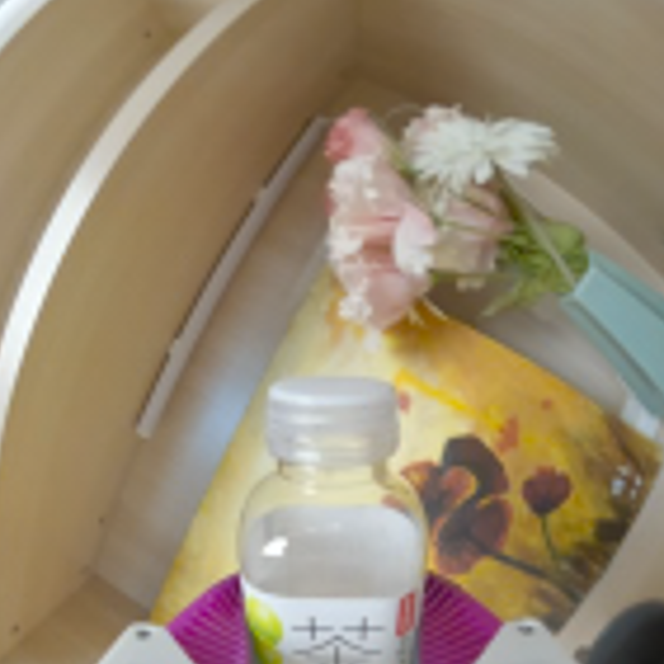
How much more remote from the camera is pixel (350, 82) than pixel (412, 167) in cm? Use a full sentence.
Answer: Relative to the camera, pixel (350, 82) is deeper than pixel (412, 167) by 17.6 centimeters.
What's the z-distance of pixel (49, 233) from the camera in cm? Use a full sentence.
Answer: The estimated depth of pixel (49, 233) from the camera is 19.3 centimeters.
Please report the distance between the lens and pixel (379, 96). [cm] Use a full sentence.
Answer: The camera's distance to pixel (379, 96) comes out to 45.0 centimeters.
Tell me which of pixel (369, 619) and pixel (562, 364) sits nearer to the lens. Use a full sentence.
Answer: Of pixel (369, 619) and pixel (562, 364), nearest the camera position is pixel (369, 619).
